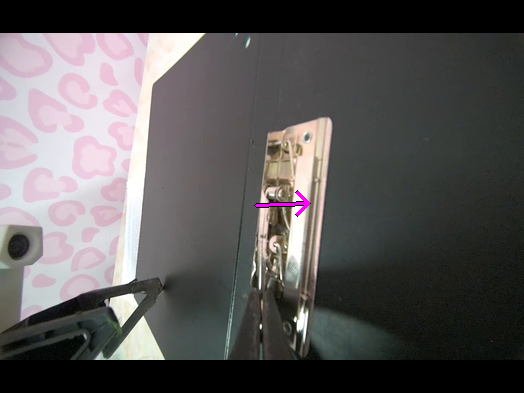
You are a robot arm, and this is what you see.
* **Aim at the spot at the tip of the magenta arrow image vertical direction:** Up
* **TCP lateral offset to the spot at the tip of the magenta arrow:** Right 22 mm
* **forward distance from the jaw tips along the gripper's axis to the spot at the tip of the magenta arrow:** 9 mm
